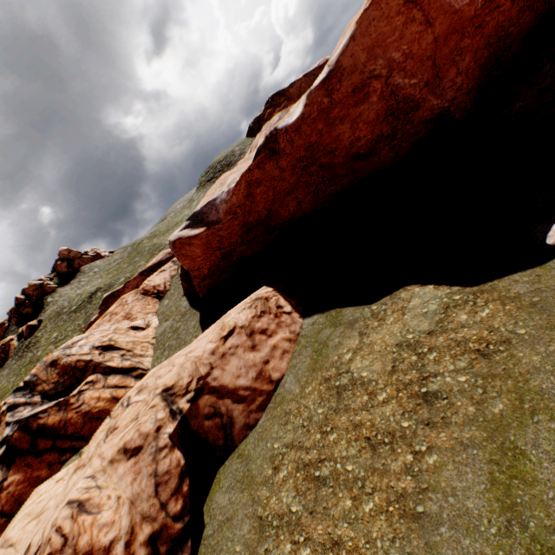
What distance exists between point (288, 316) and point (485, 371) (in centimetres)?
846

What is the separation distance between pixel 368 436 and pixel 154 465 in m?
7.87

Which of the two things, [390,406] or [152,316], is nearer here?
[390,406]

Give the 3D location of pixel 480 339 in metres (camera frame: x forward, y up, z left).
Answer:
(8.51, -1.90, -6.23)

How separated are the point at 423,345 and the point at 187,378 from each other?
32.9 feet

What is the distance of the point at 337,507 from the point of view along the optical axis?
311 inches

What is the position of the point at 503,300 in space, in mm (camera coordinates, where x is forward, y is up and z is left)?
(8828, -731, -7187)

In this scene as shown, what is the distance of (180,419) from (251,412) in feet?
9.64

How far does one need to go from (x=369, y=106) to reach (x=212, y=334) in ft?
47.8

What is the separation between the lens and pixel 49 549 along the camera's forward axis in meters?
8.74

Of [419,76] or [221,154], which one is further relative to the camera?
[221,154]

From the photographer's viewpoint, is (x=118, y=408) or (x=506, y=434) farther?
(x=118, y=408)

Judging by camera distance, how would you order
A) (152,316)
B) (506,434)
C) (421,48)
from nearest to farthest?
(506,434) < (421,48) < (152,316)

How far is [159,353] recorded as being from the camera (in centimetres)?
2267

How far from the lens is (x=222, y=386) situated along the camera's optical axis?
40.9 ft

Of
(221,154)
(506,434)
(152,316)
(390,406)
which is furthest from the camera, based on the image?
(221,154)

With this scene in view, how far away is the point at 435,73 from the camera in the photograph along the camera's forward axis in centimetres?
1458

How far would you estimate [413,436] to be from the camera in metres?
7.95

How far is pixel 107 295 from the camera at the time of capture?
37469 mm

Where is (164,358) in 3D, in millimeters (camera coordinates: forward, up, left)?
(21484, -6277, 8762)

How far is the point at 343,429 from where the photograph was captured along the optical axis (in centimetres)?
932

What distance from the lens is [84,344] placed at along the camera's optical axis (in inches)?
871

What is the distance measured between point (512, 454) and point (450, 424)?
1358 mm
